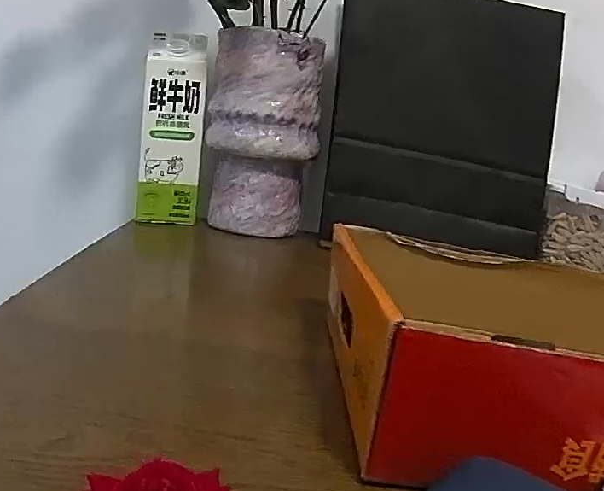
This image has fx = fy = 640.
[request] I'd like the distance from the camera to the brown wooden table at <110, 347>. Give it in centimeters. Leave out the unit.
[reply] 37.4
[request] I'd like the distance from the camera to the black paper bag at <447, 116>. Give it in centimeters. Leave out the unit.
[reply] 72.6
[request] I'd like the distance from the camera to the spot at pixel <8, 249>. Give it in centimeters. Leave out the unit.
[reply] 89.1
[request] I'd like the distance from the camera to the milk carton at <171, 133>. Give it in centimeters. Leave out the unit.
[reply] 75.0
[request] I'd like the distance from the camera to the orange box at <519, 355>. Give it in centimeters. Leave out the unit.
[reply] 25.5
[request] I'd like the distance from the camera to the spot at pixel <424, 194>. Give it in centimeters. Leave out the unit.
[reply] 73.8
